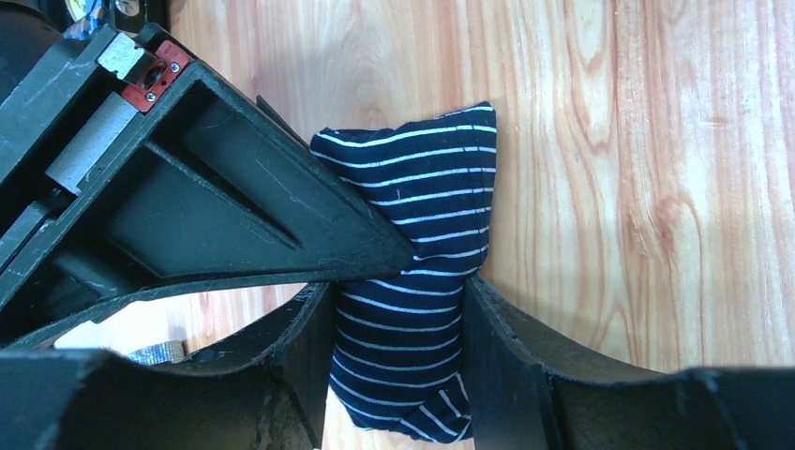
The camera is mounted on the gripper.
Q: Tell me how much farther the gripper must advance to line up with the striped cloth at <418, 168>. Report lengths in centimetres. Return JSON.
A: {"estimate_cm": 1.1}
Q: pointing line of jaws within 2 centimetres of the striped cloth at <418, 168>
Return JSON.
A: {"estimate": false}
